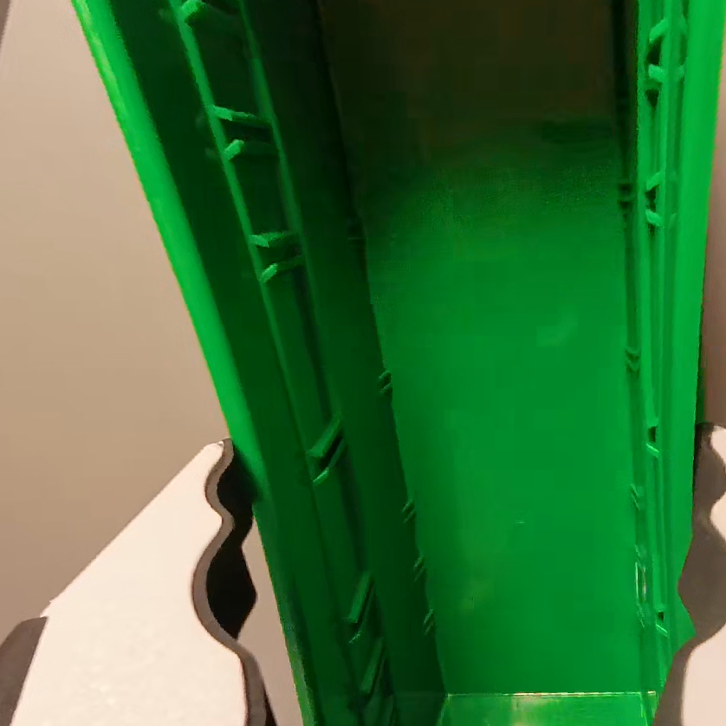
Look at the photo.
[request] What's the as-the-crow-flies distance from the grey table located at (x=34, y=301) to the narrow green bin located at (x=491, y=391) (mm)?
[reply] 241 mm
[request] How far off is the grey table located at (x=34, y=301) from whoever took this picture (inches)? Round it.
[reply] 14 in
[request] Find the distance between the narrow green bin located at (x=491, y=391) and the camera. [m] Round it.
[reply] 0.21 m
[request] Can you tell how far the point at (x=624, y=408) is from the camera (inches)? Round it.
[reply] 8 in
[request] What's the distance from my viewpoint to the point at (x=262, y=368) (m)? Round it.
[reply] 0.15 m
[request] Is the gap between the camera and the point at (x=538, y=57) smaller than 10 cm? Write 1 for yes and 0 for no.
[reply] 0
